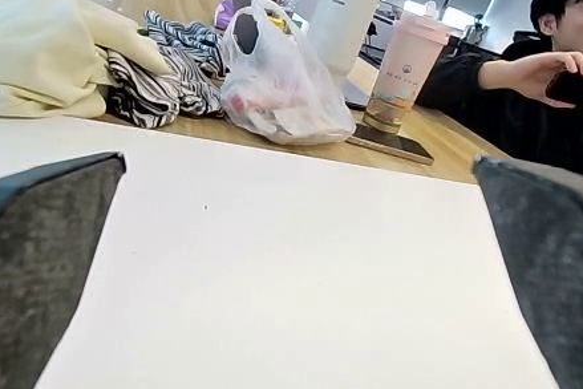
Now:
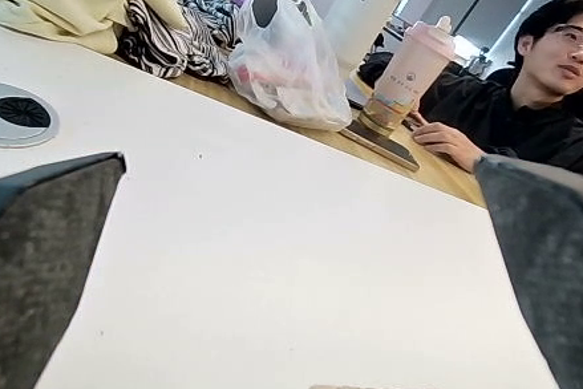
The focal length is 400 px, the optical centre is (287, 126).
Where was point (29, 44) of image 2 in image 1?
[15, 127]
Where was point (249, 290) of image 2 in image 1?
[276, 347]
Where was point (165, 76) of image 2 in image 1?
[159, 125]
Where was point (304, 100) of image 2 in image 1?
[303, 117]
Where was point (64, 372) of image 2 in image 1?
out of view
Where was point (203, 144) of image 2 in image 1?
[206, 192]
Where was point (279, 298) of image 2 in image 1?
[309, 348]
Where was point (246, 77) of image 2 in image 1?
[241, 107]
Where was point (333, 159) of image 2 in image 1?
[343, 174]
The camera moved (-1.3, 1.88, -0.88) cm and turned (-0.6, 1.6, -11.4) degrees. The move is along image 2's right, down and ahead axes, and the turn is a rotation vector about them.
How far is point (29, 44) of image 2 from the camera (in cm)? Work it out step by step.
In image 1: (15, 127)
Lens distortion: small
With the camera's turn undone = (15, 127) rotated by (0.6, -1.6, 11.4) degrees = (4, 67)
Parallax in x = 4 - 29 = -25 px
Pixels from centre = 4 - 287 = -283 px
Depth = (focal length * move right - pixels from centre * move ahead) / parallax = (400 * (-1.3) - (-283) * (-0.88)) / (-25) = (-520 - 249.04) / (-25) = -769.04 / (-25) = 30.8 cm
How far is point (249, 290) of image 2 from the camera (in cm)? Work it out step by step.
In image 1: (276, 347)
Lens distortion: small
With the camera's turn undone = (276, 347) rotated by (0.6, -1.6, 11.4) degrees = (222, 335)
Parallax in y = 335 - 290 = 45 px
Pixels from centre = 335 - 126 = 209 px
Depth = (focal length * move down - pixels from centre * move ahead) / parallax = (400 * 1.88 - 209 * (-0.88)) / 45 = (752 - (-183.92)) / 45 = 935.92 / 45 = 20.8 cm
